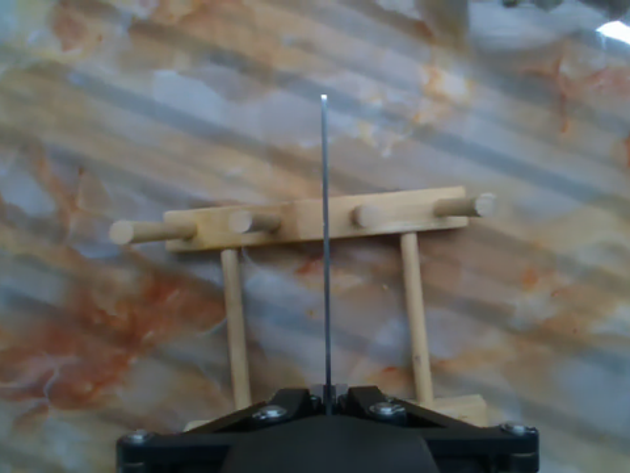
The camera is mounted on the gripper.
Question: Where along the depth axis is pixel (15, 201), counting from the camera?
Answer: approximately 12.5 in

Question: Tell me the distance between the camera and pixel (599, 235).
Answer: approximately 12.1 in

Question: What is the distance between the camera and pixel (124, 423)?
Answer: approximately 12.5 in

Question: Can you tell how far pixel (620, 347) is from the camera?
Answer: approximately 12.1 in

Question: Is pixel (544, 163) more than 18 in from where the picture was taken? Write 1 for yes and 0 for no.
Answer: 0

